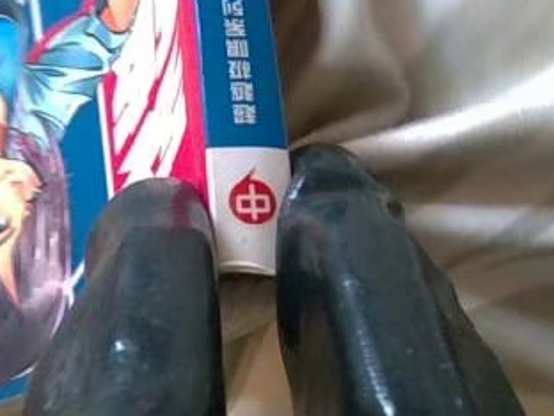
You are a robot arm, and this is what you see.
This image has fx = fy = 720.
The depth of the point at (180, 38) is 11.0 cm.
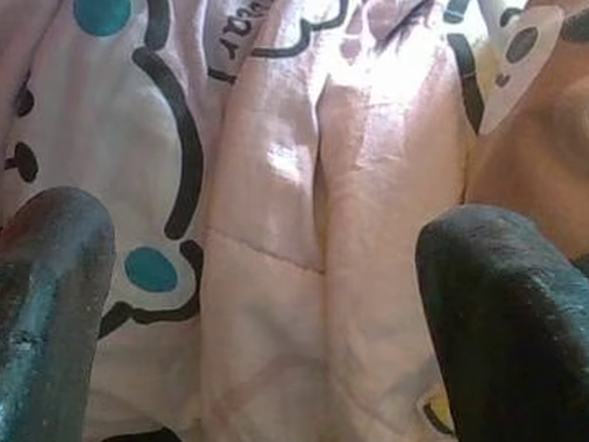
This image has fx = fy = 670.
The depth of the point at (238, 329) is 29.9 cm.
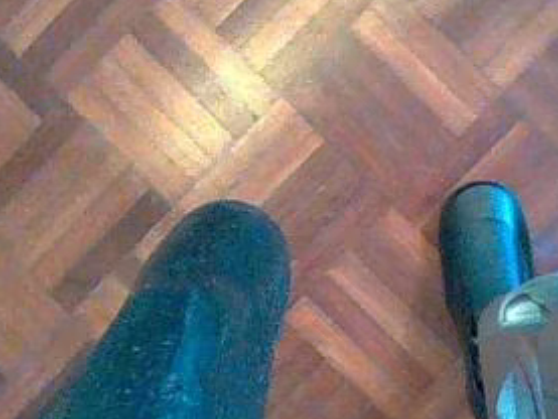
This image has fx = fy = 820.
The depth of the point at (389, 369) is 66.3 cm.
